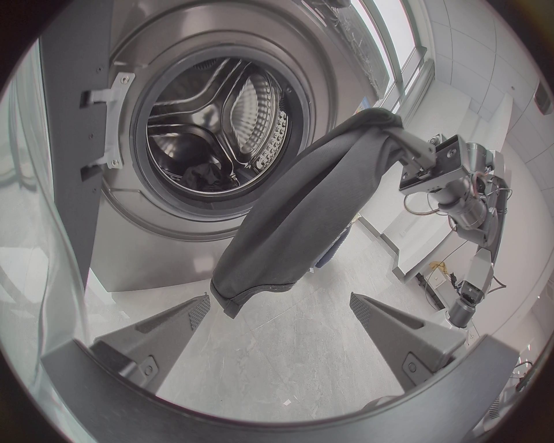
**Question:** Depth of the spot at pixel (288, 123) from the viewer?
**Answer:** 12 in

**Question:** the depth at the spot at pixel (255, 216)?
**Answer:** 5 in

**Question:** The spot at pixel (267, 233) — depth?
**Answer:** 5 in

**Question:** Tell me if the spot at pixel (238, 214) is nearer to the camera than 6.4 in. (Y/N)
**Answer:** N

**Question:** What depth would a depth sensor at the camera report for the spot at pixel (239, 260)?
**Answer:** 5 in

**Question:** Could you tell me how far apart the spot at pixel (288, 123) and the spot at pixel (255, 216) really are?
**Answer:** 11 in

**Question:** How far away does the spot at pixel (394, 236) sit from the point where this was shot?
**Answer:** 82 in

